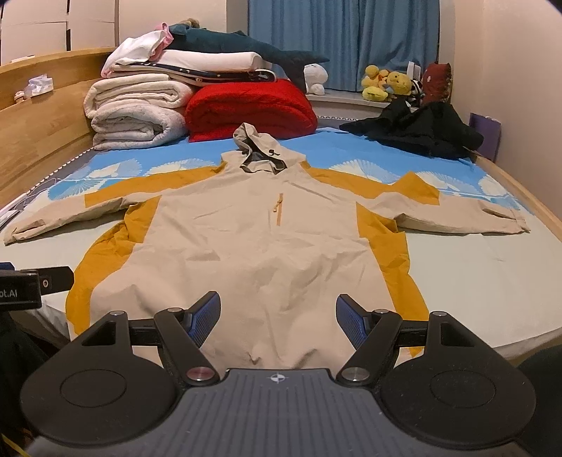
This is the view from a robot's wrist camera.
Operator: Work out how far point (365, 232) is from the bed at pixel (474, 281).
(A) 240 millimetres
(B) 114 millimetres
(C) 1063 millimetres
(D) 505 millimetres
Robot: (A)
Operator: Is the bed at pixel (474, 281) less than 180 millimetres from the camera?
(A) No
(B) Yes
Robot: (A)
Operator: Work out how far point (365, 232) is from the camera's viewpoint.
(A) 496 millimetres
(B) 938 millimetres
Robot: (A)
Operator: Checking: how far is point (152, 142) from my camera right now?
(A) 1056 millimetres
(B) 511 millimetres
Robot: (A)
Operator: Estimate depth: point (327, 85).
(A) 4492 millimetres
(B) 6769 millimetres
(C) 1978 millimetres
(D) 2981 millimetres
Robot: (C)
Operator: What distance is point (181, 139) from the camera at?
(A) 650 millimetres
(B) 1159 millimetres
(C) 2068 millimetres
(D) 364 millimetres
Robot: (B)
Operator: Distance of point (424, 86) from camera < 1000 millimetres?
(A) No
(B) Yes
Robot: (A)
Operator: What depth does the camera see point (163, 105) at?
(A) 3924 millimetres
(B) 7659 millimetres
(C) 1030 millimetres
(D) 2010 millimetres
Robot: (C)
